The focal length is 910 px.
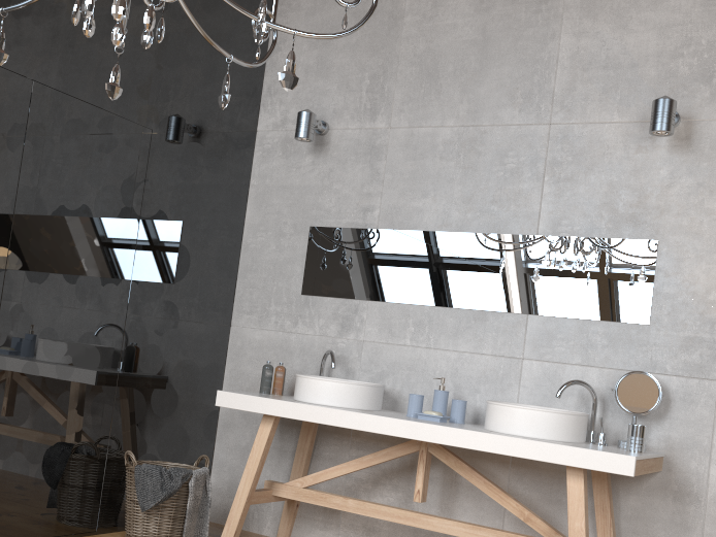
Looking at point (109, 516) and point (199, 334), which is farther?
point (199, 334)

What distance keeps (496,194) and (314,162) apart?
1.10 m

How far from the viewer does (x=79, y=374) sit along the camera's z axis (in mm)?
4205

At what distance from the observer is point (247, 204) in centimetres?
547

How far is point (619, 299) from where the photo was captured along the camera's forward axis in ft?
13.6

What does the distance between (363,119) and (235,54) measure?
0.81m

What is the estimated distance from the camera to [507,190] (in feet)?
14.7

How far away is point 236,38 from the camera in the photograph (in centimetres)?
509

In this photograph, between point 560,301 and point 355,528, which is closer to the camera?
point 560,301

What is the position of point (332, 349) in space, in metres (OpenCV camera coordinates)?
(-0.13, 0.43, 4.82)

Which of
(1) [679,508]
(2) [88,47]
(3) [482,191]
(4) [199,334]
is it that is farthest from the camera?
(4) [199,334]

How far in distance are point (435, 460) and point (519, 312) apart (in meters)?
0.83

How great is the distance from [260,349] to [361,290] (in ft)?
2.31

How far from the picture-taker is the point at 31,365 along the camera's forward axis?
396 cm

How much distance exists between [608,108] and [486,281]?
0.98 metres

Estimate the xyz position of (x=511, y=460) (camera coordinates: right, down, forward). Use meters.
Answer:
(0.72, 0.90, 4.27)

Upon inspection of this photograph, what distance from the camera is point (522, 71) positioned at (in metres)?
4.54

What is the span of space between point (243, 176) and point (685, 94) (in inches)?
93.4

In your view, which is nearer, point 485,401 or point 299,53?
point 485,401

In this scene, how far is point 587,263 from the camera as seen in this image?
4.23m

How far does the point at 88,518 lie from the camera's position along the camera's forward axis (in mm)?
4295

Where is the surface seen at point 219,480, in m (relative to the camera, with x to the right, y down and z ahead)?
(-0.78, 1.19, 5.05)

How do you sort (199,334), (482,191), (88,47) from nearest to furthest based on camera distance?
(88,47) < (482,191) < (199,334)
